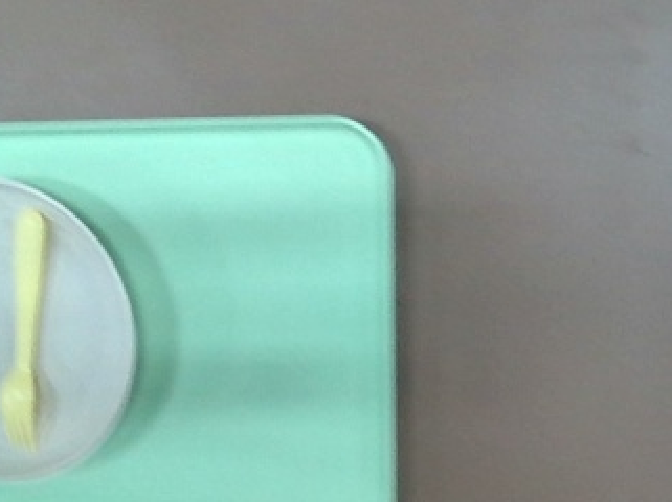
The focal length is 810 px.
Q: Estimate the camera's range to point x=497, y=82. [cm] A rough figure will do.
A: It's roughly 46 cm from the lens.
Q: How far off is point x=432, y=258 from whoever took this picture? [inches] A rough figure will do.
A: Around 19 in.
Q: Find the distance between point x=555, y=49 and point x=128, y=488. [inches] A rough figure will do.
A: It's about 15 in.
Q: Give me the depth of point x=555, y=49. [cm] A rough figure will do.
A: Looks like 45 cm.
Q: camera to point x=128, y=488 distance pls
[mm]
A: It's about 536 mm away.
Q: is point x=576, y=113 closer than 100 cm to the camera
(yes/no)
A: Yes.
